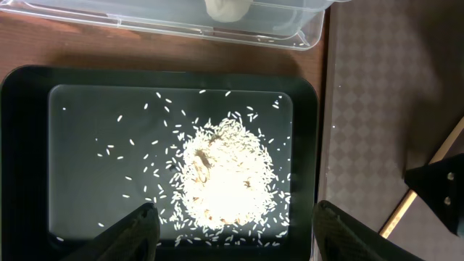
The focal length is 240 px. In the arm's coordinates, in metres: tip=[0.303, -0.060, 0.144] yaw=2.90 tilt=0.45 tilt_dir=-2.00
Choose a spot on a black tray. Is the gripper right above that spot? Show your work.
Black tray: at (30, 145)
Spot straight below the gripper: (220, 162)
Gap right in the picture ≈ -0.176 m
Gap up in the picture ≈ 0.019 m
Picture right, in the arm's axes = (cos(yaw), sin(yaw)) = (cos(2.90), sin(2.90)) = (-0.971, 0.239)
Picture up, in the arm's axes = (-sin(yaw), cos(yaw)) = (-0.239, -0.971)
Move = gap right × picture right + gap up × picture up = -0.176 × (-0.971, 0.239) + 0.019 × (-0.239, -0.971) = (0.166, -0.061) m
Target = tip + move = (0.303, -0.060) + (0.166, -0.061) = (0.469, -0.121) m
Length of the move = √(0.166² + (-0.061)²) = 0.177 m
Lined up (within 0.02 m)? 0.177 ≥ 0.02, so no
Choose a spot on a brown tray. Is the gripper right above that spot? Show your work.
Brown tray: at (377, 86)
Spot straight below the gripper: (220, 162)
Gap right in the picture ≈ 0.169 m
Gap up in the picture ≈ 0.082 m
Picture right, in the arm's axes = (cos(yaw), sin(yaw)) = (cos(2.90), sin(2.90)) = (-0.971, 0.239)
Picture up, in the arm's axes = (-sin(yaw), cos(yaw)) = (-0.239, -0.971)
Move = gap right × picture right + gap up × picture up = 0.169 × (-0.971, 0.239) + 0.082 × (-0.239, -0.971) = (-0.184, -0.039) m
Target = tip + move = (0.303, -0.060) + (-0.184, -0.039) = (0.119, -0.099) m
Length of the move = √((-0.184)² + (-0.039)²) = 0.188 m
Lined up (within 0.02 m)? 0.188 ≥ 0.02, so no
